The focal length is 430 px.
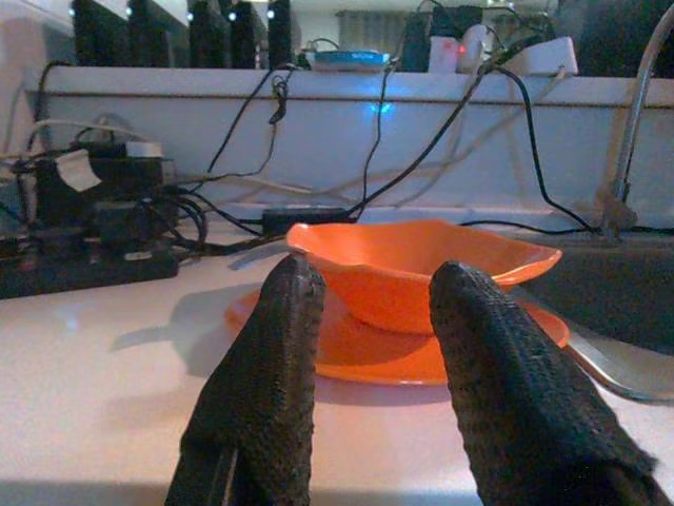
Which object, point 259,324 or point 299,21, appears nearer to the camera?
point 259,324

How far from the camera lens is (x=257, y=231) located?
62.6 centimetres

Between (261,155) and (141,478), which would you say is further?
(261,155)

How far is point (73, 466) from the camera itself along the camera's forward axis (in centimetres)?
17.8

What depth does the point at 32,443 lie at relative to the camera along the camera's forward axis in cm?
18.6

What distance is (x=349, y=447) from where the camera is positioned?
191mm

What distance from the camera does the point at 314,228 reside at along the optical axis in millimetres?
382

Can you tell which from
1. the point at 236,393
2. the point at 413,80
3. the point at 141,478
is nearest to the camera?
the point at 236,393

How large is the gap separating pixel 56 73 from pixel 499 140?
2.204 ft

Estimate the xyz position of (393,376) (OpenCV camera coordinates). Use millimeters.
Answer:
(29, 69, 234)

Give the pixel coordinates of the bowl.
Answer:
[421,269]

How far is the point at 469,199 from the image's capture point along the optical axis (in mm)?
671

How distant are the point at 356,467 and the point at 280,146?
1.791 feet

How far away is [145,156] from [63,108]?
0.584ft

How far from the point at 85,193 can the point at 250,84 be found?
27.1 centimetres

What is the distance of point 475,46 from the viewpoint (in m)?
0.62

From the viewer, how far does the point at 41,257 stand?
1.314 feet

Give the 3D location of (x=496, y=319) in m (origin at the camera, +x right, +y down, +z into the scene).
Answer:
(0.027, 0.012, 0.074)

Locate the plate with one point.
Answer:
(370, 354)
